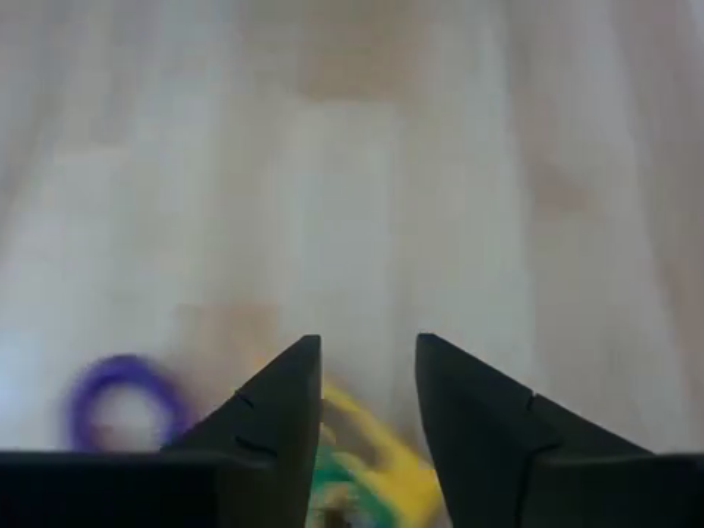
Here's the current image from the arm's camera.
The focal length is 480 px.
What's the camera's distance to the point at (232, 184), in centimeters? Maybe 20.3 cm.
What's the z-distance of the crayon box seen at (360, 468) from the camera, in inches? Its depth is about 5.8 in.
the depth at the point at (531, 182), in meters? Its depth is about 0.182 m.
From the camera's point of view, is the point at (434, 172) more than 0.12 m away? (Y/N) Y
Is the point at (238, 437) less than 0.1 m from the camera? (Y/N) Y
